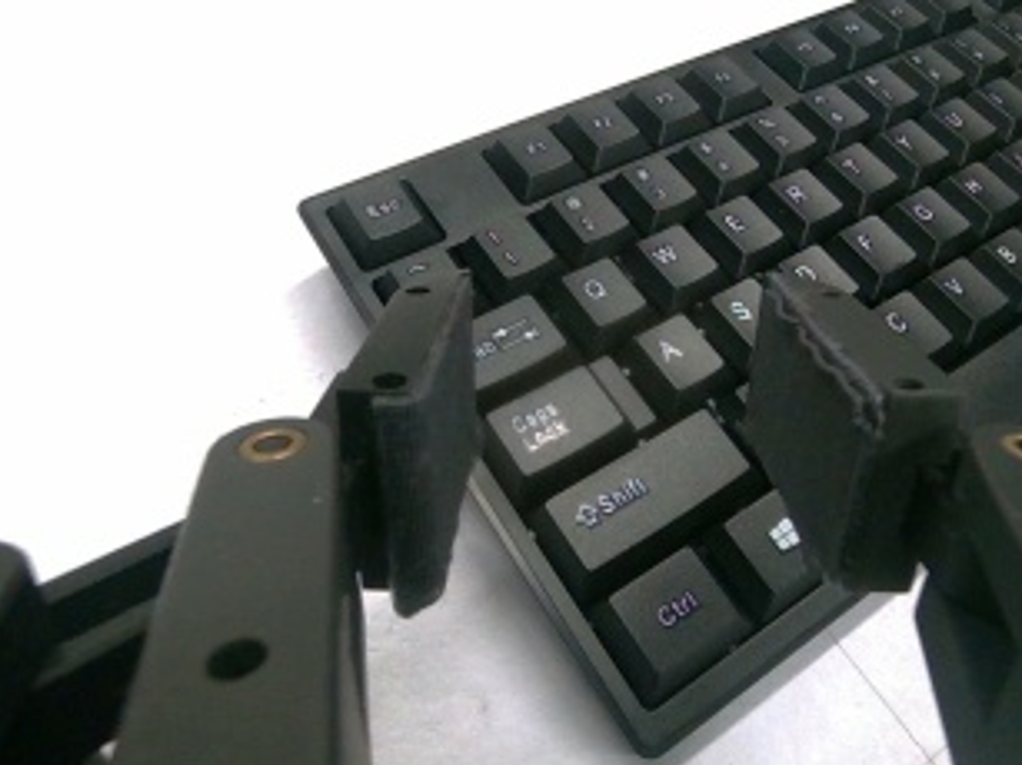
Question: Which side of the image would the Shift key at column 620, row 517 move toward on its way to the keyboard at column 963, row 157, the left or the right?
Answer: right

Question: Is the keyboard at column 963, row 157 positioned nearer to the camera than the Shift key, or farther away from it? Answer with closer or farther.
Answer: farther

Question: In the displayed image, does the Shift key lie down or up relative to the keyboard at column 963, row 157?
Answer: down

